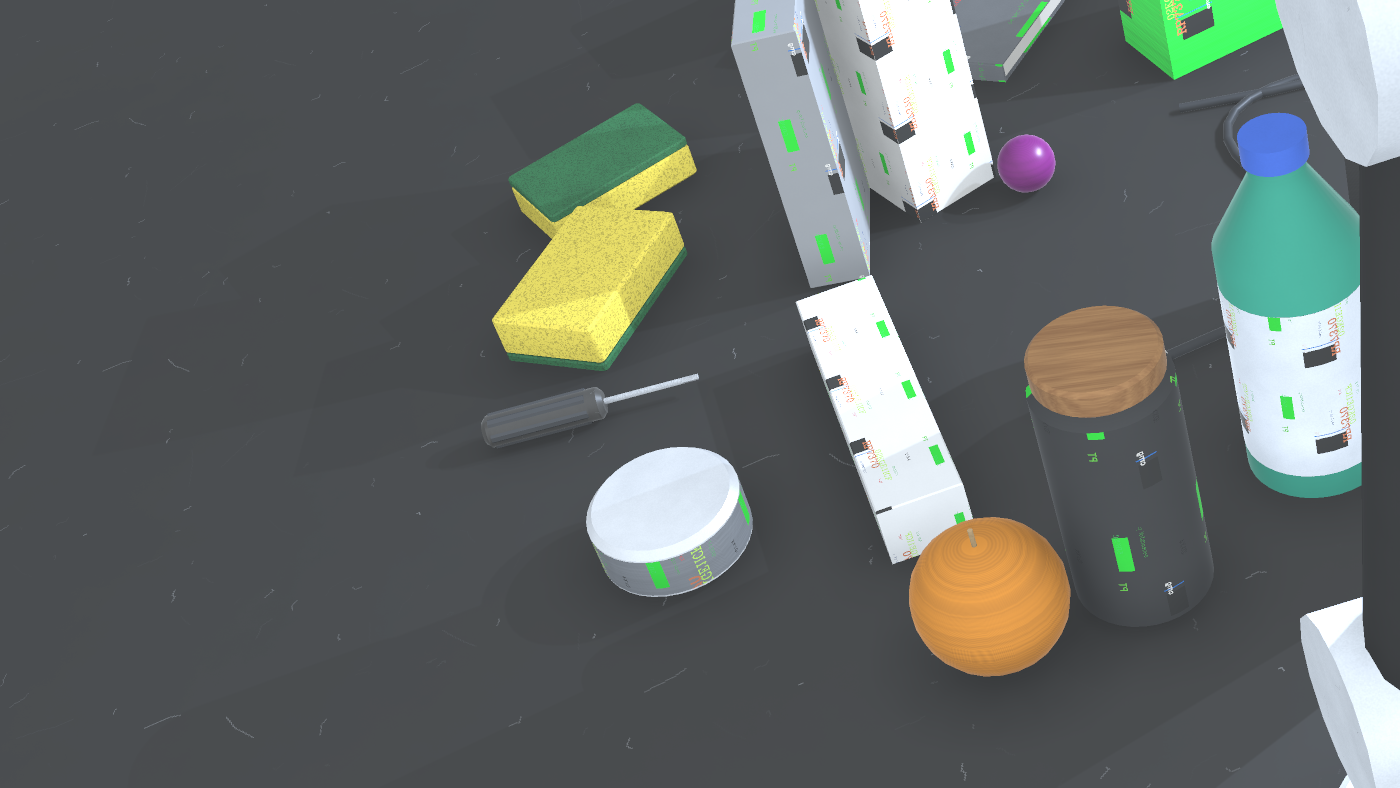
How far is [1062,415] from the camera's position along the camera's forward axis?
0.937m

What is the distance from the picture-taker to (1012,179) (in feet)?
4.194

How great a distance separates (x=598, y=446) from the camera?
4.046 ft

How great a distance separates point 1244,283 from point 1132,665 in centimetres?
18.5

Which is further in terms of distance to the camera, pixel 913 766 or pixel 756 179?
pixel 756 179

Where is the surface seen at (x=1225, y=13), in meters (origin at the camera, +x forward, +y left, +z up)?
(1.324, -0.326, 0.236)

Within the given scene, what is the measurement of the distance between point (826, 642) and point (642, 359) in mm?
277

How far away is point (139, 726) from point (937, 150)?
1.864 feet

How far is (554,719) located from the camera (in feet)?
3.548

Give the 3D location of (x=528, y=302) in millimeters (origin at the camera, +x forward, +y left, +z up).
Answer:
(1300, 104, 56)

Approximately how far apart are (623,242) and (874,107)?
0.177 m

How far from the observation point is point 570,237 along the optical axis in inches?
52.75

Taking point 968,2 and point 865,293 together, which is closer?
point 865,293

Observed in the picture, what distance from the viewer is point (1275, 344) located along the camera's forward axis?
98.6 centimetres

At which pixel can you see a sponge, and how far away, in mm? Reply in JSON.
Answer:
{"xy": [590, 287], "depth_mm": 1293}

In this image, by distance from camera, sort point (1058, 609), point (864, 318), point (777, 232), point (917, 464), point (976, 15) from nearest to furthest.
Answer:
point (1058, 609) → point (917, 464) → point (864, 318) → point (777, 232) → point (976, 15)

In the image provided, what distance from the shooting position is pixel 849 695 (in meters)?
1.037

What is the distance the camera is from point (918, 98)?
1.257m

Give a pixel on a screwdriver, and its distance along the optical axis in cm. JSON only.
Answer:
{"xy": [556, 414], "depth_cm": 124.0}
